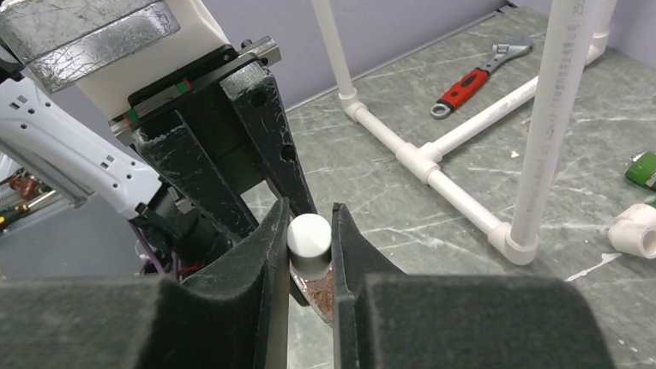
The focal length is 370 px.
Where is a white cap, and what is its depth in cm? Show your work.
Position in the image: (309, 229)
Endpoints: (309, 214), (309, 279)
Size in the image = 279 − 214 = 65 px
Physical size ≈ 2.3 cm
Distance = focal length × physical size / size in the image = 370 × 2.3 / 65 = 13.1 cm
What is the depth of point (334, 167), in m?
0.628
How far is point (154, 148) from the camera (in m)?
0.147
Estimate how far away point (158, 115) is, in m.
0.149
